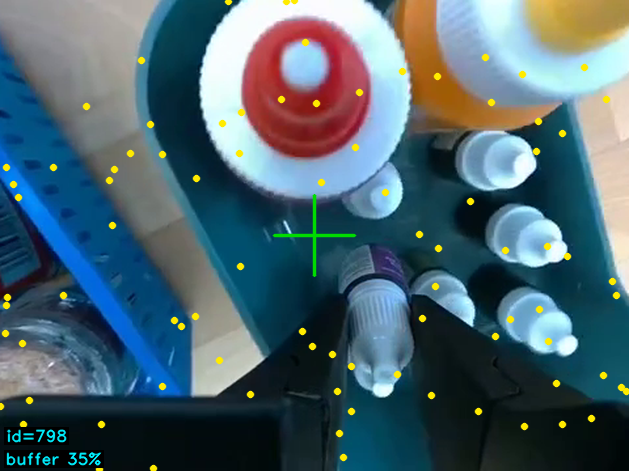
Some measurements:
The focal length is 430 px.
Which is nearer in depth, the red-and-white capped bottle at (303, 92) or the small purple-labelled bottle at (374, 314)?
the red-and-white capped bottle
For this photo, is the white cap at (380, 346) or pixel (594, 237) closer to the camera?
the white cap at (380, 346)
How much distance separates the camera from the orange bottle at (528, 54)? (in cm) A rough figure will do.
5 cm
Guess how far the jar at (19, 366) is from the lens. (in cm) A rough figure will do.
10 cm
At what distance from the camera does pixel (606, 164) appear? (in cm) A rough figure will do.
16 cm
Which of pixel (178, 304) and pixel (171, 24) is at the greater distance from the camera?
pixel (178, 304)
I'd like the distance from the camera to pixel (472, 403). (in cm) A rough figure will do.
7 cm
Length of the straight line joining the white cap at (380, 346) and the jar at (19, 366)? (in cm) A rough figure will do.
8 cm
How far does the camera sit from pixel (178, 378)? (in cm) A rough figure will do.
11 cm
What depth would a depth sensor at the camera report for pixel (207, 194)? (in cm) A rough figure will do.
10 cm
